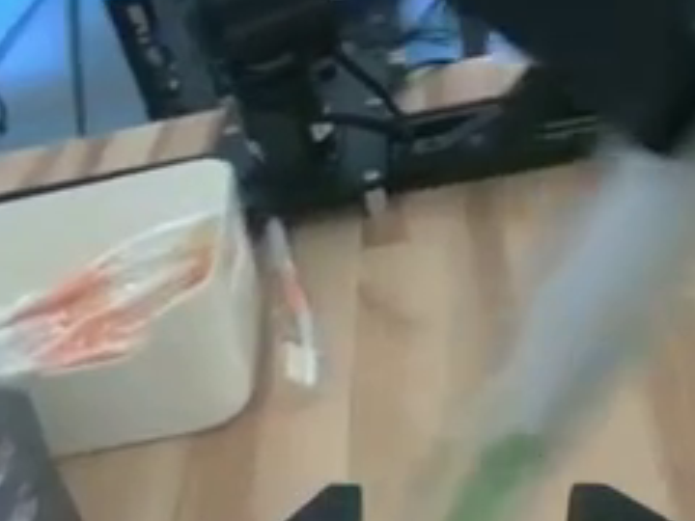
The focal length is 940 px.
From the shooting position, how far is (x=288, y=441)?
0.448 m

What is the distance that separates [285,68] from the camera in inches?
22.96

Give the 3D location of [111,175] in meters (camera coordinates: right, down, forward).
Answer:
(-0.177, -0.062, 0.726)

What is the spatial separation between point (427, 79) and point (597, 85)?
0.654 m

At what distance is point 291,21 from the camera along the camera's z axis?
551mm

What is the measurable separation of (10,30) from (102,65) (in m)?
0.783

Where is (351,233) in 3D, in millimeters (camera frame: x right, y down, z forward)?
(3, -16, 593)

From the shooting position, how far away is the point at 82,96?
3.149m

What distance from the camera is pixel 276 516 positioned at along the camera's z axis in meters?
0.409

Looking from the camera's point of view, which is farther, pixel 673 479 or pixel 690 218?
pixel 673 479

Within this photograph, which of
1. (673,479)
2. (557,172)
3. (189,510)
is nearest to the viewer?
(673,479)

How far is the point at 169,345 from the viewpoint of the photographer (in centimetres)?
43.9

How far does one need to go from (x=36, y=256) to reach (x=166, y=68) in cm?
205.2

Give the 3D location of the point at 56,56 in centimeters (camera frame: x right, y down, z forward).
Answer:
(-105.5, -73.3, 356.3)

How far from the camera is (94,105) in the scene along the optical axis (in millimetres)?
3046

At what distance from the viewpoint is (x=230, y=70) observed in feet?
1.867

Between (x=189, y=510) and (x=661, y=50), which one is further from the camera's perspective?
(x=189, y=510)

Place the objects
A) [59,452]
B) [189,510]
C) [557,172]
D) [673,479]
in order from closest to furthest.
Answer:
[673,479] → [189,510] → [59,452] → [557,172]

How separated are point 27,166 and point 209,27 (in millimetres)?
326

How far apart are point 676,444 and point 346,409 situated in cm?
15.7

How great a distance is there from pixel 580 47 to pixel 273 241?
0.514 metres

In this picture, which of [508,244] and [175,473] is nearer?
[175,473]

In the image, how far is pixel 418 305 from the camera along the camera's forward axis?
51.2 centimetres
